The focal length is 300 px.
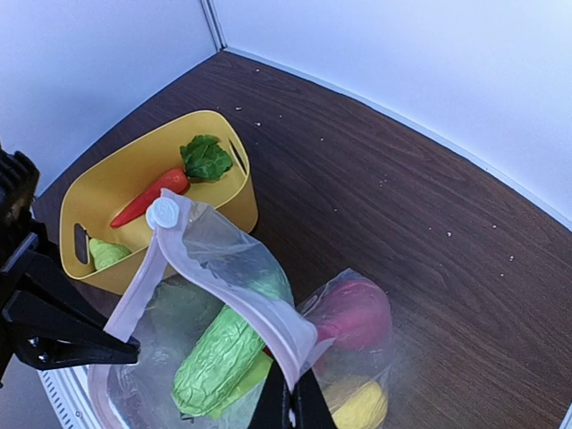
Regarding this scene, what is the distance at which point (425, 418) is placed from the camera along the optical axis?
29.1 cm

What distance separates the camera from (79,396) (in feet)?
1.135

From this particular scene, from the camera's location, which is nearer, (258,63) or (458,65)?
(458,65)

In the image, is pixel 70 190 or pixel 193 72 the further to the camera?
pixel 193 72

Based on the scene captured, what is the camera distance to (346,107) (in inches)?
23.09

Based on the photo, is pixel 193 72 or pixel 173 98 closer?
pixel 173 98

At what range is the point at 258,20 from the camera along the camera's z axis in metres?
0.649

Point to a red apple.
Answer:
(353, 311)

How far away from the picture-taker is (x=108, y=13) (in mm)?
544

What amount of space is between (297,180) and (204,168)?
0.537 feet

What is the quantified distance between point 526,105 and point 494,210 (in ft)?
0.593

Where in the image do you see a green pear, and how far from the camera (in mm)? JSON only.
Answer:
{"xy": [105, 253], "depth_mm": 398}

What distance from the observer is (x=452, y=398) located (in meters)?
0.298

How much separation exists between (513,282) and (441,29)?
40.2 cm

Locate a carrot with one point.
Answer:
(147,199)

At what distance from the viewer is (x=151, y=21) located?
0.643 meters

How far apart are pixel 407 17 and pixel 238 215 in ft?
1.367

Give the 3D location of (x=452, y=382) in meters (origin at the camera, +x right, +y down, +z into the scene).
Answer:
(0.208, 0.217, 0.309)

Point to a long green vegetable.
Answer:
(224, 358)

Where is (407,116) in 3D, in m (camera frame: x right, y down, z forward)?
(0.233, -0.192, 0.554)

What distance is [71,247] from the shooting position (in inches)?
15.23
